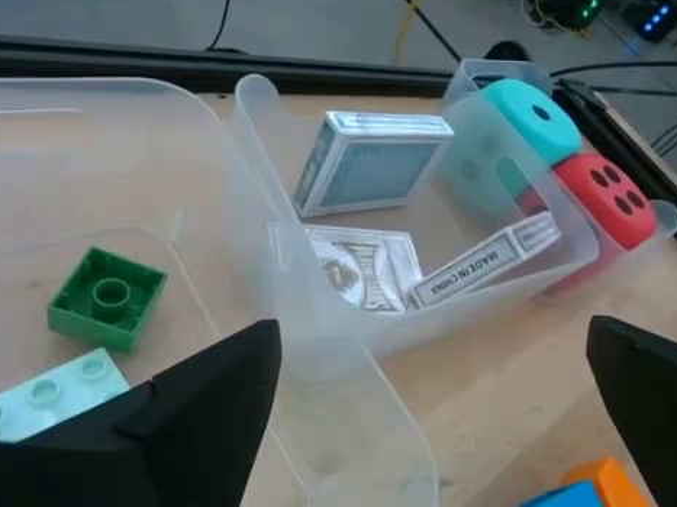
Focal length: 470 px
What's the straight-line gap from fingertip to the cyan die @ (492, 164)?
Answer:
roughly 249 mm
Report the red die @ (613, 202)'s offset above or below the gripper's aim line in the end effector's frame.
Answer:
down: 22 mm
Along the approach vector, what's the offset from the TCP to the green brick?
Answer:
roughly 77 mm
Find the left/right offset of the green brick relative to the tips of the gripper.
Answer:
left: 125 mm
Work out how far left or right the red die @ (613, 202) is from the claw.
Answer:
right: 144 mm
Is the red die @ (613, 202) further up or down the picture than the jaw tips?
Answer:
up
